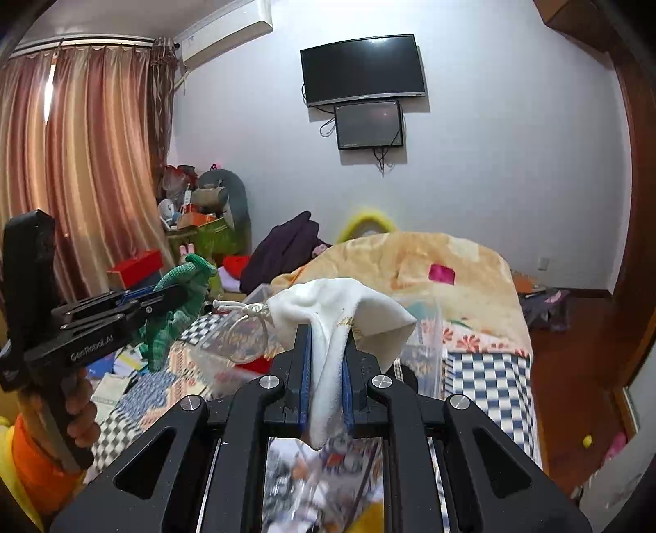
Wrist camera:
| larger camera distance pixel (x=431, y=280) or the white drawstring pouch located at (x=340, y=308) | Pixel (x=431, y=280) |
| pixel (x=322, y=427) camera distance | 8.2 cm |
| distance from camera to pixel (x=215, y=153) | 174.1 cm |
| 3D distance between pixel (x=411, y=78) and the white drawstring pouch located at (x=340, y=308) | 152.9 cm |
